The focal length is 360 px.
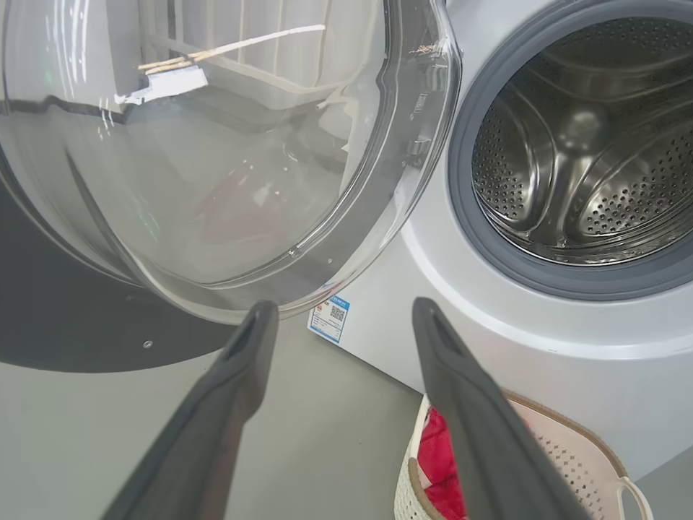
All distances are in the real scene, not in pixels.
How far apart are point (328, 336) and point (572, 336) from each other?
15.97 inches

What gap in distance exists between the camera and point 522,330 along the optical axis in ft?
1.662

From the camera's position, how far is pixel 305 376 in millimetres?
645

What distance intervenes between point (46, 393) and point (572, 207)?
0.942 metres

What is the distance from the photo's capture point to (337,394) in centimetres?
62.6

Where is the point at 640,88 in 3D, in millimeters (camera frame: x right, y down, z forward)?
(455, -265, 523)

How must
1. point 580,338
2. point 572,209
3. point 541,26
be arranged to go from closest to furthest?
point 541,26, point 580,338, point 572,209

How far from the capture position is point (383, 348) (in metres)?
0.632

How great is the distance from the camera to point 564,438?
1.678ft

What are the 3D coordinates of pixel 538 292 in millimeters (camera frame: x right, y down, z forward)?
(260, 45, 477)

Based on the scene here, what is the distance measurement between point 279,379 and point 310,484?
0.589 feet

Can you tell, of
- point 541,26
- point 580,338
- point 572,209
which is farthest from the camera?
point 572,209

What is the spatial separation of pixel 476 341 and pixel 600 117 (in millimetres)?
450

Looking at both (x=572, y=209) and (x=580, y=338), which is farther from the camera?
(x=572, y=209)

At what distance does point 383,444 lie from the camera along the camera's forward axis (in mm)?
568

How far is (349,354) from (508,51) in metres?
0.559

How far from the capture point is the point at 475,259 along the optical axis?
0.496 meters

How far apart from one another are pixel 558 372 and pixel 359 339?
12.44 inches

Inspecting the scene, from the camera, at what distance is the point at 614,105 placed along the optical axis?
1.867 feet

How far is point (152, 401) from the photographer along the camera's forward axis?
506 millimetres

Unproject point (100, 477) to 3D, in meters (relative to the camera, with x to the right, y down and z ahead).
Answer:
(-0.312, 0.276, 0.438)

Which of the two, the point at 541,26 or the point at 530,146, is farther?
the point at 530,146

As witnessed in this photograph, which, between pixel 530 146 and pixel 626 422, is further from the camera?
pixel 530 146
